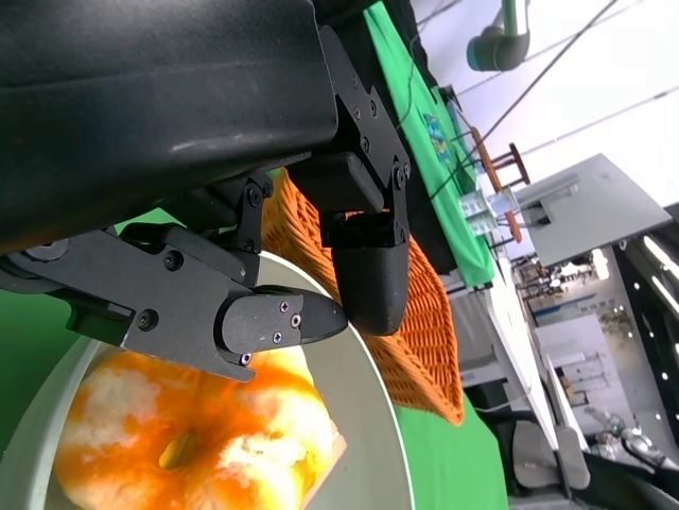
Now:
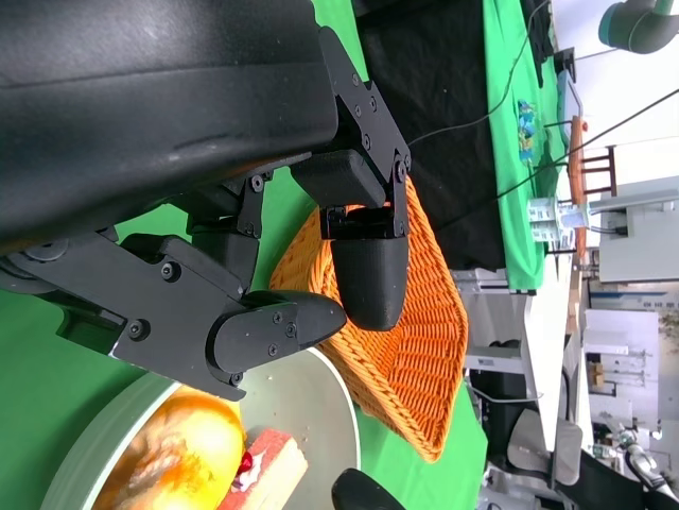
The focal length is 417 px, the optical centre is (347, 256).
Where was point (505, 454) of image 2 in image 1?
[514, 477]
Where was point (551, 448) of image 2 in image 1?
[556, 449]
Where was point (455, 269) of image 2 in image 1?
hidden
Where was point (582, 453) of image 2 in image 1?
[584, 453]
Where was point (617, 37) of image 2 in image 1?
[484, 60]
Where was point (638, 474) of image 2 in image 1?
[639, 457]
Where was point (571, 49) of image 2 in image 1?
[449, 86]
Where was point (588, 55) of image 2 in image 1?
[465, 90]
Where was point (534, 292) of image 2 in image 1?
[490, 284]
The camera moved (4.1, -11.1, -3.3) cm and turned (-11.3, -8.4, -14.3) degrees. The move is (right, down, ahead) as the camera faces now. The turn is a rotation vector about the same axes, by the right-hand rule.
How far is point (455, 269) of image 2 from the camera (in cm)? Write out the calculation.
In image 1: hidden, so can't triangulate
Depth by eye ≈ 104.8 cm
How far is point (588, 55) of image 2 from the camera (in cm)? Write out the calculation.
In image 1: (465, 90)
Lens distortion: small
Corrected for the turn = (465, 90) rotated by (11.3, 8.4, 14.3) degrees = (607, 21)
Parallax in y = 21 - 55 = -34 px
Pixels from centre = 21 - 256 = -235 px
Depth = (focal length · move down - pixels from centre · move ahead) / parallax = (417 · (-11.1) - (-235) · (-3.3)) / (-34) = (-4628.7 - 775.5) / (-34) = -5404.2 / (-34) = 158.9 cm
